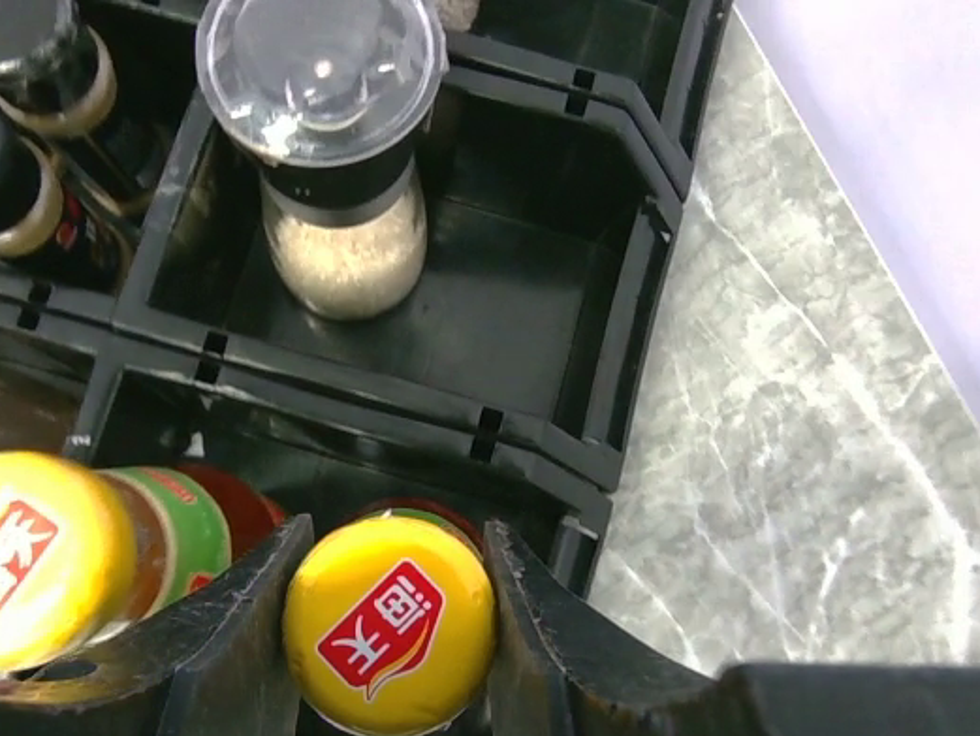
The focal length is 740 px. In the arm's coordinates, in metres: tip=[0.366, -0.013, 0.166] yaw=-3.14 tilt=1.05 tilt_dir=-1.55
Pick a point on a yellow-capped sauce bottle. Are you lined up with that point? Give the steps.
Yellow-capped sauce bottle: pixel (392, 627)
Where the gripper would land, going straight down: (396, 539)
Error right in the image ≈ 0.003 m
Error up in the image ≈ -0.015 m
Image right, in the arm's axes = (cos(yaw), sin(yaw)) = (cos(-3.14), sin(-3.14)) = (-1.000, -0.002)
Image up, in the arm's axes = (-sin(yaw), cos(yaw)) = (0.002, -1.000)
Move = error right × image right + error up × image up = 0.003 × (-1.000, -0.002) + (-0.015) × (0.002, -1.000) = (-0.003, 0.015) m
New position = tip + move = (0.366, -0.013) + (-0.003, 0.015) = (0.363, 0.002) m
Distance to move = √((-0.003)² + 0.015²) = 0.015 m
Lined up (within 0.02 m)? 0.015 < 0.02, so yes
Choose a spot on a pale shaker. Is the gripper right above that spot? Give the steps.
Pale shaker: pixel (318, 113)
Where the gripper would land, going straight down: (396, 539)
Error right in the image ≈ -0.022 m
Error up in the image ≈ 0.106 m
Image right, in the arm's axes = (cos(yaw), sin(yaw)) = (cos(-3.14), sin(-3.14)) = (-1.000, -0.002)
Image up, in the arm's axes = (-sin(yaw), cos(yaw)) = (0.002, -1.000)
Move = error right × image right + error up × image up = -0.022 × (-1.000, -0.002) + 0.106 × (0.002, -1.000) = (0.022, -0.106) m
New position = tip + move = (0.366, -0.013) + (0.022, -0.106) = (0.388, -0.119) m
Distance to move = √(0.022² + (-0.106)²) = 0.108 m
Lined up (within 0.02 m)? 0.108 ≥ 0.02, so no
